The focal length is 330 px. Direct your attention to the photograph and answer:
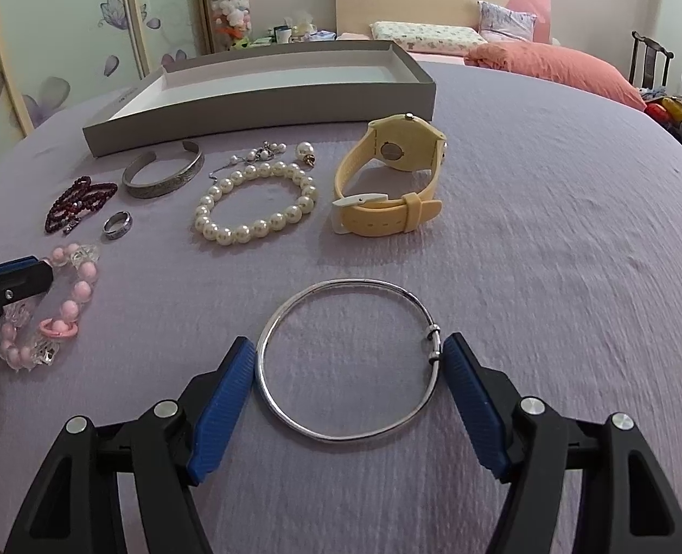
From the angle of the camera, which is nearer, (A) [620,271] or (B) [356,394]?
(B) [356,394]

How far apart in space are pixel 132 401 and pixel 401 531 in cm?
11.2

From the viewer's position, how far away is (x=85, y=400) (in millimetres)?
110

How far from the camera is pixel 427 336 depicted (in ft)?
0.420

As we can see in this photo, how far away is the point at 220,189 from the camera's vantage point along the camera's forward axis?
0.623 feet

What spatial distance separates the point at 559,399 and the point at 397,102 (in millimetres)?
232

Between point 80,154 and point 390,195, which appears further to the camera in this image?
point 80,154

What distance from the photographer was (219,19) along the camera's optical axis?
5.007 ft

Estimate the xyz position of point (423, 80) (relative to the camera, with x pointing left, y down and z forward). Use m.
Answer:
(-0.072, -0.173, 0.253)

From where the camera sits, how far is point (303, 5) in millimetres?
1620

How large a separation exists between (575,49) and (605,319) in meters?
2.837

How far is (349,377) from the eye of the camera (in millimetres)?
121

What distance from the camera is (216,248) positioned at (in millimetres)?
165

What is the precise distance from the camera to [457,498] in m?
0.089

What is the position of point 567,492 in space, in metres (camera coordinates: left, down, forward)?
(-0.081, 0.081, 0.082)

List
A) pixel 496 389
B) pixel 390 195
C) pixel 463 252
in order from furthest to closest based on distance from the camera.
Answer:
pixel 390 195 > pixel 463 252 > pixel 496 389

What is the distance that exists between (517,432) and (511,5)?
2.520 meters

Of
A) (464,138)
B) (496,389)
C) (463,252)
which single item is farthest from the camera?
(464,138)

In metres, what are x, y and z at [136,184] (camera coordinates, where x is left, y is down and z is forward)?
(0.155, -0.067, 0.212)

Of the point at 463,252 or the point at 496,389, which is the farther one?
the point at 463,252

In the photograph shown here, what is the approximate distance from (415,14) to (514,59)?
1.159 m

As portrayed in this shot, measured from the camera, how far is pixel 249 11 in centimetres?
162.9

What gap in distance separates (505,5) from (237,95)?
2347 mm
